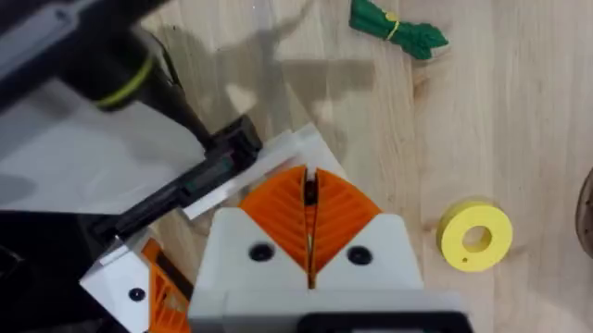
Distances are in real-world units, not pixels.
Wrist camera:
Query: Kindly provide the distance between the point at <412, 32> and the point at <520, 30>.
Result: The vector from the point at <412, 32> to the point at <520, 30> has a length of 0.128 m.
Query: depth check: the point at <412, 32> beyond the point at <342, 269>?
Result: yes
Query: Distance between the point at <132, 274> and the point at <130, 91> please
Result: In the real scene, the point at <132, 274> and the point at <130, 91> are separated by 0.168 m, point to point.
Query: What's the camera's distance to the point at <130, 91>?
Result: From the viewpoint of this photo, the point at <130, 91> is 0.077 m away.
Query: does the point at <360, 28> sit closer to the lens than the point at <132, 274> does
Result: no
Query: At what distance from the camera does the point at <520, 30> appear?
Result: The distance between the lens and the point at <520, 30> is 0.363 m.
